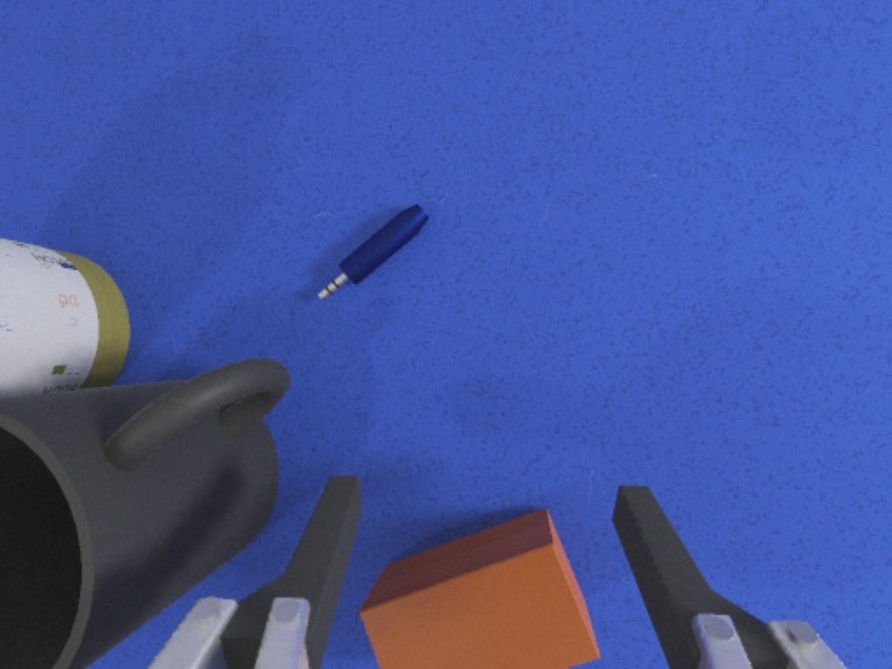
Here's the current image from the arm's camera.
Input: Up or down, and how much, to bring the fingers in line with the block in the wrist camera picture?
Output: Target offset 3.8 cm down.
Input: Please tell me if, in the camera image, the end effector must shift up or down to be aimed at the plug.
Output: Up, in the image.
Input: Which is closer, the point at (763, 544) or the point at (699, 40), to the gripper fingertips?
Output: Pretty sure it's the point at (763, 544).
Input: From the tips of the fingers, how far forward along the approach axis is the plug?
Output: 6.9 cm.
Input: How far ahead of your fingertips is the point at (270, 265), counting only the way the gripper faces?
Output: Roughly 8.1 cm.
